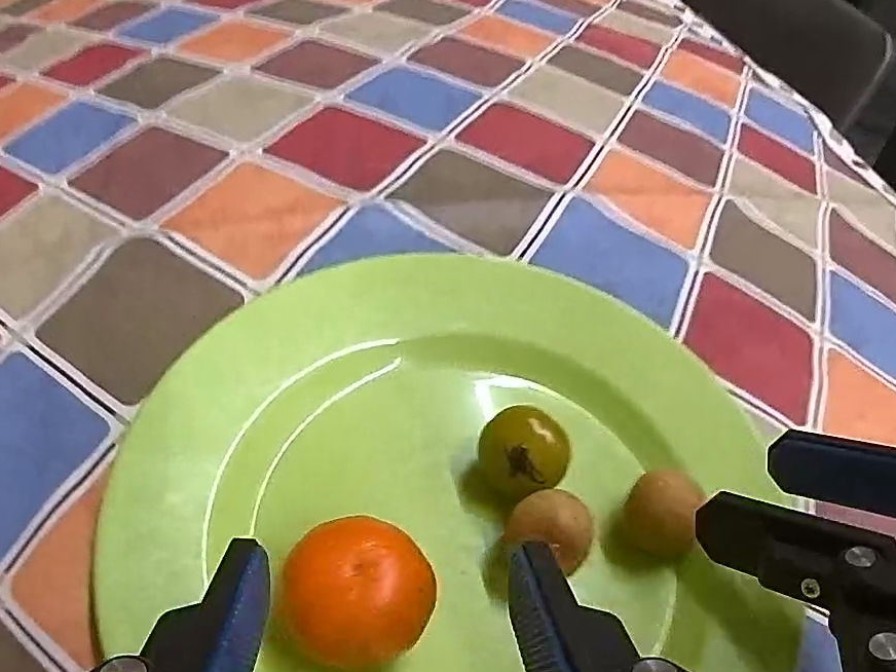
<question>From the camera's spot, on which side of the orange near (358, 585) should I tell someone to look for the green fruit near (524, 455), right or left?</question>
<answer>right</answer>
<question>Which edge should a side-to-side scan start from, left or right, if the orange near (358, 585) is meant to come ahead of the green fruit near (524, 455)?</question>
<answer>left</answer>
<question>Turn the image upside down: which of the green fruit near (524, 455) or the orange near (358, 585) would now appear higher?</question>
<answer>the orange</answer>
